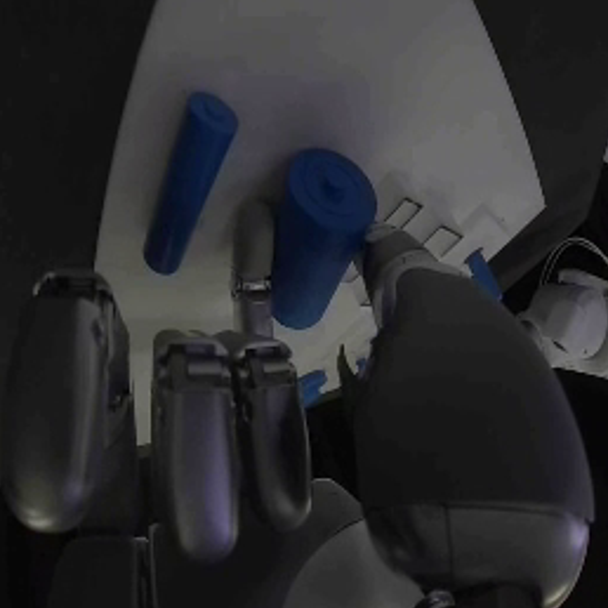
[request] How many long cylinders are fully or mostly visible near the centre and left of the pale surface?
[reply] Two cylinders.
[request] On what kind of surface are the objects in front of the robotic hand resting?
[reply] The objects are resting on a smooth, pale surface that appears white or grey in the dim light.
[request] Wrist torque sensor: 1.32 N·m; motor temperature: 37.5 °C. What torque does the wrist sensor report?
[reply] 1.32 N·m.
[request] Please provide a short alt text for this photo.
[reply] A dark robotic hand holds a thick blue cylinder above a pale surface, with a thinner blue cylinder nearby.
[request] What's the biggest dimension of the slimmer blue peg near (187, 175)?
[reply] 49 millimeters end to end.
